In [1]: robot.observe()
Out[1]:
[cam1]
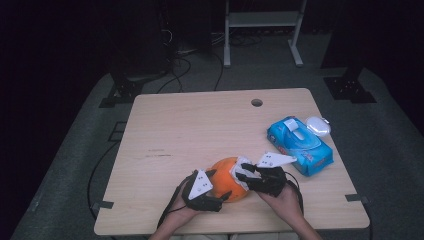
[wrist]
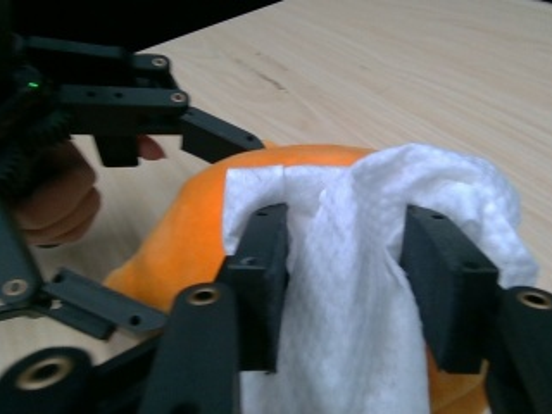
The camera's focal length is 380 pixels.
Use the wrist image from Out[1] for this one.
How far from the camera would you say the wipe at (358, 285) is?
0.086 metres
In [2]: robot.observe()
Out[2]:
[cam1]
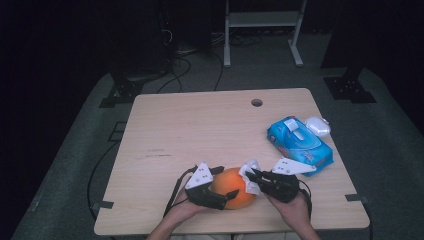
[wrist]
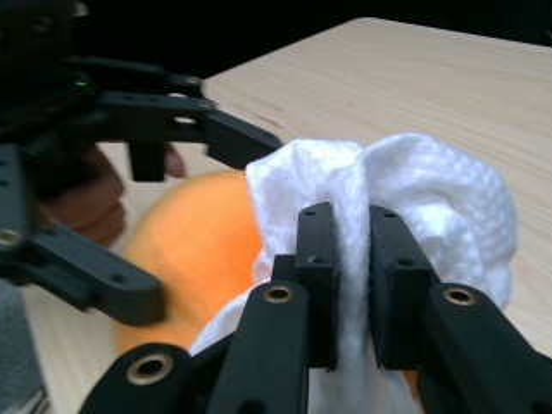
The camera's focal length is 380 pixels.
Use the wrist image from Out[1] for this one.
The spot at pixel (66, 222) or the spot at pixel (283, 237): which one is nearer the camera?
the spot at pixel (283, 237)
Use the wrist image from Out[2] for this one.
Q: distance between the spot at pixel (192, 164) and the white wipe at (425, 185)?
0.302 metres
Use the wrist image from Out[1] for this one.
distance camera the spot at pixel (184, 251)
0.116 metres
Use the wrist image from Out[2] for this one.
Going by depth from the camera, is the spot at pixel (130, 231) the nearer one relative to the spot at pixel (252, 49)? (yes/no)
yes
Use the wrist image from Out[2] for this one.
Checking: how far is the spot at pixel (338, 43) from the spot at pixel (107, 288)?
0.555 metres
